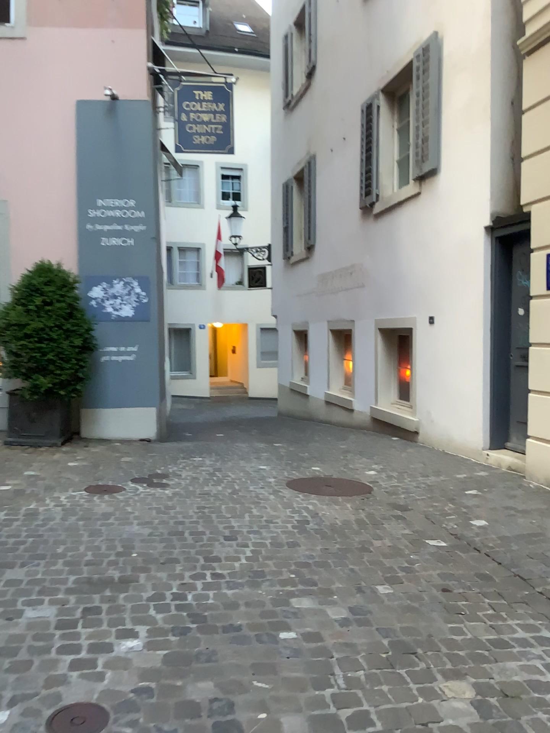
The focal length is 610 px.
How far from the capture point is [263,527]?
12.3 feet

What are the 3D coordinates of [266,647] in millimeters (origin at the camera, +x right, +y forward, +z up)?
(-28, 2311, -1100)

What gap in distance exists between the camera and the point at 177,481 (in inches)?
193

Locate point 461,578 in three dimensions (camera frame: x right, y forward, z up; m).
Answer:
(0.94, 3.04, -1.10)

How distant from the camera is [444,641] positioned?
2420mm

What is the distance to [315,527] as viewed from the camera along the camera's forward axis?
3.78 meters

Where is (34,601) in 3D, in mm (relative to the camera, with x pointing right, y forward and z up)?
(-1027, 2602, -1042)

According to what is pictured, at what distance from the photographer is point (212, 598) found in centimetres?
270

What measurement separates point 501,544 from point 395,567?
2.60 feet

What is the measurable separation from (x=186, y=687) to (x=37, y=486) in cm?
288

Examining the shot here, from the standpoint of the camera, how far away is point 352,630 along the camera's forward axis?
2477 mm

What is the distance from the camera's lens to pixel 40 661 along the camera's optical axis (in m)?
2.14

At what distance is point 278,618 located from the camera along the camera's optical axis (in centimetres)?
255

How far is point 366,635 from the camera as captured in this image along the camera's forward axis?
7.99 feet
